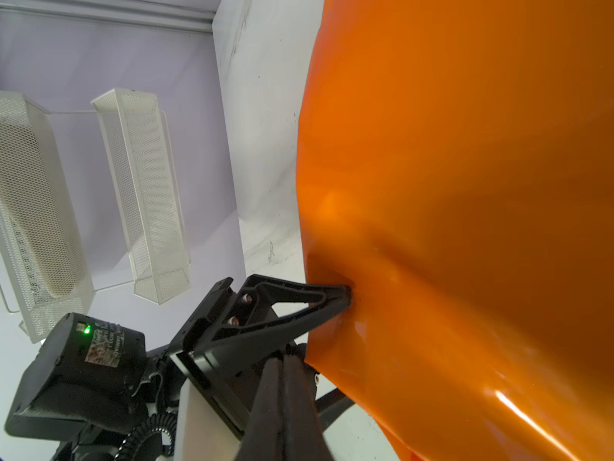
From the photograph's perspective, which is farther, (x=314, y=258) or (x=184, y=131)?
(x=184, y=131)

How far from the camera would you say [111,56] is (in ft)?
1.465

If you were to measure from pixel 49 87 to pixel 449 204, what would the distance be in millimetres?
637

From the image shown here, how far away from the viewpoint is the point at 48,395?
13.8 cm

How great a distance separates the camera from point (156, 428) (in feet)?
0.569

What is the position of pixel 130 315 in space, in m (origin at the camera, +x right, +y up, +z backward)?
(-0.387, -0.174, -0.528)

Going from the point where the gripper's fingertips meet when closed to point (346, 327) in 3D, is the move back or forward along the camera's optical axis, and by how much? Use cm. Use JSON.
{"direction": "forward", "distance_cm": 5.2}

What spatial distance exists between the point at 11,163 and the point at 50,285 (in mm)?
167

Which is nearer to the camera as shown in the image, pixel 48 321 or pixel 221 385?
pixel 221 385

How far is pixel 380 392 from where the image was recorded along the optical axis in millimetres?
123

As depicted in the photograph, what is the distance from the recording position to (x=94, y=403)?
15.0 centimetres

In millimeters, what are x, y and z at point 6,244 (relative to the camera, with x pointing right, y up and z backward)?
(-403, -18, -304)

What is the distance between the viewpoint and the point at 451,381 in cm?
10.3

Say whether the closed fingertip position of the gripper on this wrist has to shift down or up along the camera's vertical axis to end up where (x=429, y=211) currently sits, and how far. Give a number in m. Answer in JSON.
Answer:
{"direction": "up", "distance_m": 0.055}

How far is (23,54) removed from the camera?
0.383 m

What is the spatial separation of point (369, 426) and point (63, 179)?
1.886 ft

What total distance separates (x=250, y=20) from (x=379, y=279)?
1.292ft

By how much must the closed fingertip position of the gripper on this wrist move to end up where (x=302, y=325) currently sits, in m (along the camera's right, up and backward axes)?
(0.006, 0.002, -0.042)

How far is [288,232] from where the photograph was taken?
14.97 inches

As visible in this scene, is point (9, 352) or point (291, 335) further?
point (9, 352)

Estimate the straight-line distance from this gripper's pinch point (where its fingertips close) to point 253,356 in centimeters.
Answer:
4.9

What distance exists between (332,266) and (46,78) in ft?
1.967

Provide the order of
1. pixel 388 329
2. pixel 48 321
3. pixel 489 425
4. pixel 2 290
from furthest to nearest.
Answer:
pixel 2 290 > pixel 48 321 > pixel 388 329 > pixel 489 425

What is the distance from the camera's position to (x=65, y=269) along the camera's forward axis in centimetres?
36.5

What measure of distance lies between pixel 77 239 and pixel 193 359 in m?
0.449

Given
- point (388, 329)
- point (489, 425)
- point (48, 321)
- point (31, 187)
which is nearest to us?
point (489, 425)

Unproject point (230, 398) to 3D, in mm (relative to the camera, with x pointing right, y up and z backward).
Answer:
(-45, -90, -146)
